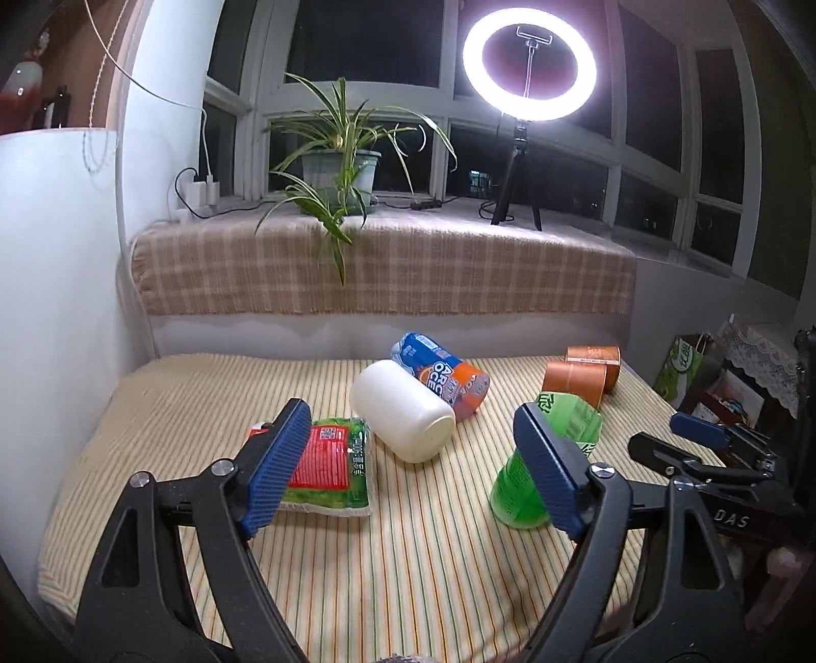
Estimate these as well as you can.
Question: Would the white cup near [409, 417] make it through a 13cm-wide passage? (yes/no)
Answer: yes

Question: Please tell me how long the white cup near [409, 417] is. Tell me briefly.
Answer: Around 10.9cm, longest side.

Question: From this vantage point, how far off is the white cup near [409, 417]? Tell me briefly.
Answer: 26.7cm or so.

